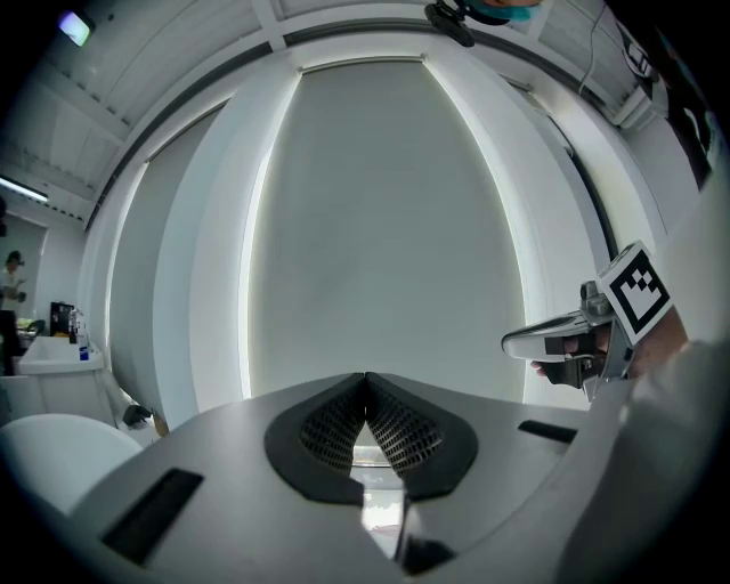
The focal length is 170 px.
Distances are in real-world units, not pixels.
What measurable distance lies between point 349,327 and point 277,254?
291mm

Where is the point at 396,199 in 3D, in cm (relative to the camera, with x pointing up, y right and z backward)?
(26.1, 8.7, -45.1)

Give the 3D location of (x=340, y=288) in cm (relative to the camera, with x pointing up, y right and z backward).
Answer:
(0.7, -6.4, -43.4)

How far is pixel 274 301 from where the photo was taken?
44.4 centimetres

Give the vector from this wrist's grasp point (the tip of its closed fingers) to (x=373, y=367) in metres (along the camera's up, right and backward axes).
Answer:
(-0.139, 0.011, -0.296)

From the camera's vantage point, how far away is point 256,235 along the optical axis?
47.3cm

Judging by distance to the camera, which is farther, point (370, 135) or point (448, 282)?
point (370, 135)

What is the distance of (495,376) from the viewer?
374mm

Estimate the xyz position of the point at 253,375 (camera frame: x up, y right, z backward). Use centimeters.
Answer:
(-25.1, -32.9, -42.5)

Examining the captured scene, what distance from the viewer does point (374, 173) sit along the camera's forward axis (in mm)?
467

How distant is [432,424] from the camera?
5.5 centimetres

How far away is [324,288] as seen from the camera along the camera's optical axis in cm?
43.8

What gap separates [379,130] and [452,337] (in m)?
0.725

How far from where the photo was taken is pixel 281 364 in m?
0.424

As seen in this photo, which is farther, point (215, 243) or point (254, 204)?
point (254, 204)

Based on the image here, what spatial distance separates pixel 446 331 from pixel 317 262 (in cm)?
37.7

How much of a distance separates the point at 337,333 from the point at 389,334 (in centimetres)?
13.1

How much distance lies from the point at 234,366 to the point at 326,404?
507mm

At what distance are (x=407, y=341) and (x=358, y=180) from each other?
47.8cm

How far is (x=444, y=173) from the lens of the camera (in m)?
0.451

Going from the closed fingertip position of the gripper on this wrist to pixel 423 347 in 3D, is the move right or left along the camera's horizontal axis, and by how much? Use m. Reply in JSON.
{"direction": "right", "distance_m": 0.135}

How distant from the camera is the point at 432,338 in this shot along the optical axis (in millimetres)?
404

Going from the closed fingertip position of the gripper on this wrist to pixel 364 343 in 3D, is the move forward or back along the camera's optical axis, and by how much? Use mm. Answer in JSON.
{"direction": "forward", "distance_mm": 305}

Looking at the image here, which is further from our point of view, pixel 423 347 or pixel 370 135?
pixel 370 135

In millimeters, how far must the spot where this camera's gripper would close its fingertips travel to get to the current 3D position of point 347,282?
338
